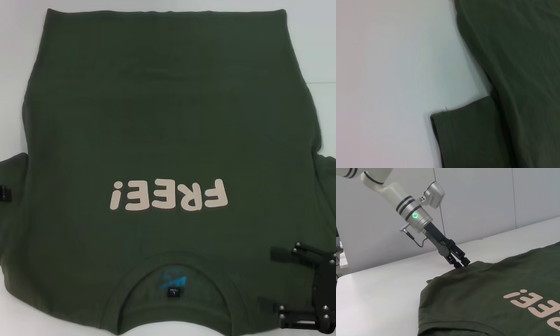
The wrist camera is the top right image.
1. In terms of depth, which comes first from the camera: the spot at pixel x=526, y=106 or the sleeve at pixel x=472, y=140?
the sleeve at pixel x=472, y=140
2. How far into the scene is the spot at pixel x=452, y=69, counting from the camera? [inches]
roughly 10.1 inches
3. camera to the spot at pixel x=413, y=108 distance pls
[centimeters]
roughly 21.1 centimeters
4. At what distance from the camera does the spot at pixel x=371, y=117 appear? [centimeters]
roughly 19.0 centimeters
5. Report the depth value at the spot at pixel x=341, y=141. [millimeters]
roughly 172 millimeters
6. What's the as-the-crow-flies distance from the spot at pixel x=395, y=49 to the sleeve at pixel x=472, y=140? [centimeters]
roughly 12.9 centimeters
